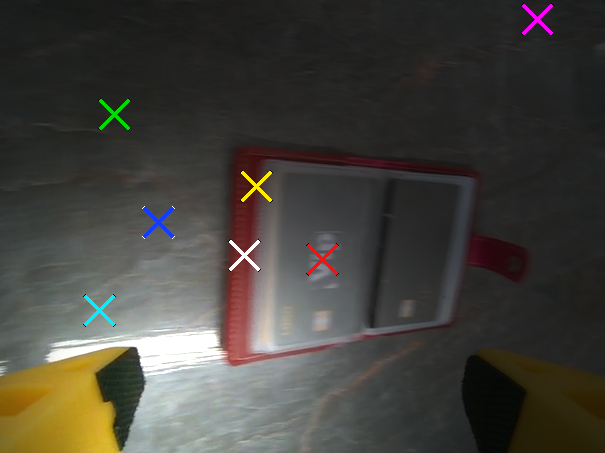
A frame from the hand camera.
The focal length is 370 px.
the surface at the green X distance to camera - 14.4 cm
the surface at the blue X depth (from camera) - 15.9 cm
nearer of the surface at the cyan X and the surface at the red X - The surface at the cyan X
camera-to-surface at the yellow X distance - 16.7 cm
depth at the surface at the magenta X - 23.4 cm
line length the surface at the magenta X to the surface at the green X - 25.7 cm
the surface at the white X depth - 17.0 cm
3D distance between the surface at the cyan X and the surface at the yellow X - 8.5 cm
